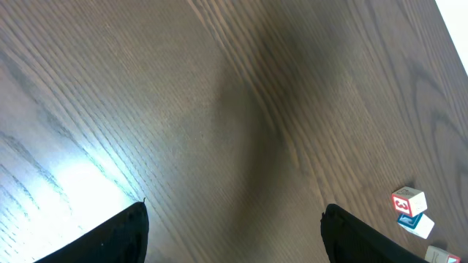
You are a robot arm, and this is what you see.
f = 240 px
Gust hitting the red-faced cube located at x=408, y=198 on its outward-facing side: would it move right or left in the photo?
Left
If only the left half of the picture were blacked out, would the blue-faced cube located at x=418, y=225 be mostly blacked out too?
No
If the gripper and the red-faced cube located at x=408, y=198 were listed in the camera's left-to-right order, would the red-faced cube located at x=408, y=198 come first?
No
